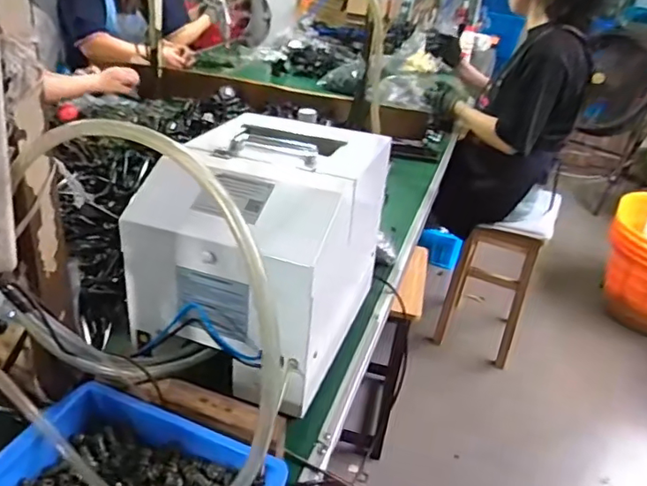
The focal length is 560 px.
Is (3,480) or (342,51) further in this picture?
(342,51)

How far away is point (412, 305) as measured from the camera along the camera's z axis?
1335 mm

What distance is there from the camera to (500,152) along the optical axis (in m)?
1.631

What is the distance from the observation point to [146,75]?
66.10 inches

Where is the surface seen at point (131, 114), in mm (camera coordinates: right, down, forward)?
(-534, -358, 1521)

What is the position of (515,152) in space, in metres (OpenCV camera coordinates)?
(0.535, -0.253, 1.577)

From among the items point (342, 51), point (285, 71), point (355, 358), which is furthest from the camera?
point (342, 51)

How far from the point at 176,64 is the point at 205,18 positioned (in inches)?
14.57

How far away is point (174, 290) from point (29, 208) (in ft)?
0.672

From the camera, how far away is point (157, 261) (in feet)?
2.007

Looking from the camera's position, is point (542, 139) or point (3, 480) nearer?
point (3, 480)

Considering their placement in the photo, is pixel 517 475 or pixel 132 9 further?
pixel 132 9

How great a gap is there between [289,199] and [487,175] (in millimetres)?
1235

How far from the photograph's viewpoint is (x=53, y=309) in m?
0.517

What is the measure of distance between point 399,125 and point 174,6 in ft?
3.912

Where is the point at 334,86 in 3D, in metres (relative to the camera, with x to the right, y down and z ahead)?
(0.037, -0.564, 1.995)

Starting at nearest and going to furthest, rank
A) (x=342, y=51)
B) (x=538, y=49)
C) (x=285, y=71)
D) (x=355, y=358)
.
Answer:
(x=355, y=358) < (x=538, y=49) < (x=285, y=71) < (x=342, y=51)

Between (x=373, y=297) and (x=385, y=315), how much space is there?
48mm

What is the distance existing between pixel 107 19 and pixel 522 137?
140.9 centimetres

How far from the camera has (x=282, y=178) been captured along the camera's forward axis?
2.044 feet

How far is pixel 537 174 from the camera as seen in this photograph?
1.645 metres

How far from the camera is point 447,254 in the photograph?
7.683 feet

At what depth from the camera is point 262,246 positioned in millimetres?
571
